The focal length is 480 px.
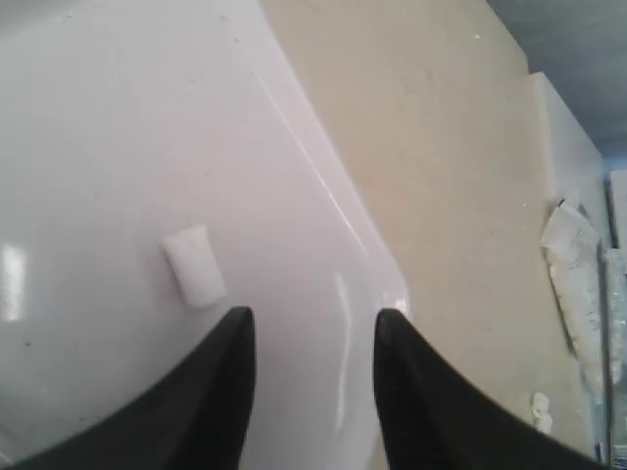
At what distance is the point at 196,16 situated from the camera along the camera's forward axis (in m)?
0.205

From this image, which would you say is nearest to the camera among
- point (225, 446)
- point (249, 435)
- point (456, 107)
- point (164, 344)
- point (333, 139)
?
point (225, 446)

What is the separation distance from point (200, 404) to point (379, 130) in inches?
11.12

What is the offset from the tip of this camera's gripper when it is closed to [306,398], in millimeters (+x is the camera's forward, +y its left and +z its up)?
(107, 5, -55)

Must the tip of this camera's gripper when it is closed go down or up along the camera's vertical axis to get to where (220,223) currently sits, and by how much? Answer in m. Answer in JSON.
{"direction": "up", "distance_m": 0.027}

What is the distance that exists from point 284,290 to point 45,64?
0.429 ft

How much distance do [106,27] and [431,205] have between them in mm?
285

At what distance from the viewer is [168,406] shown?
74 millimetres

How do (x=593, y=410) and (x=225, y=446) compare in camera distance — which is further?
(x=593, y=410)

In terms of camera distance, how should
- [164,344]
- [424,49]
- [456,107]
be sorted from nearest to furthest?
[164,344] → [424,49] → [456,107]

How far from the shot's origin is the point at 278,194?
0.231 m

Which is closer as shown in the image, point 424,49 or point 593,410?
point 424,49

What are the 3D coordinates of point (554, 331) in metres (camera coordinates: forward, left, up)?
(0.665, -0.330, -0.162)

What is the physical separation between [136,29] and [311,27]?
0.418 feet

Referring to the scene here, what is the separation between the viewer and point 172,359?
0.170 metres

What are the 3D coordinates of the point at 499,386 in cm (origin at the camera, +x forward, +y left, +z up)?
(45.4, -17.4, -16.2)

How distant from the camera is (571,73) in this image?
1130 millimetres

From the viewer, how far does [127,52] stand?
0.175 m

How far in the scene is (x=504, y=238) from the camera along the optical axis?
542 mm

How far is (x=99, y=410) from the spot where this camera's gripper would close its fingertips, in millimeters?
76

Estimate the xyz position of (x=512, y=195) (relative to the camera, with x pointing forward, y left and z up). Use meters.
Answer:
(0.601, -0.248, 0.022)

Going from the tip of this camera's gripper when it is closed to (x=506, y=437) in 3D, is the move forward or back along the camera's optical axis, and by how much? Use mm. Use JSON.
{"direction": "back", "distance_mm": 52}

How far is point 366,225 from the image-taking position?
28.7 centimetres

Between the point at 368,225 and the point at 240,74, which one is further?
the point at 368,225

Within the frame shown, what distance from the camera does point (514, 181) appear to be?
0.615 metres

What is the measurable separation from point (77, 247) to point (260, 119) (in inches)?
4.19

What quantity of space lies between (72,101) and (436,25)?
39.3cm
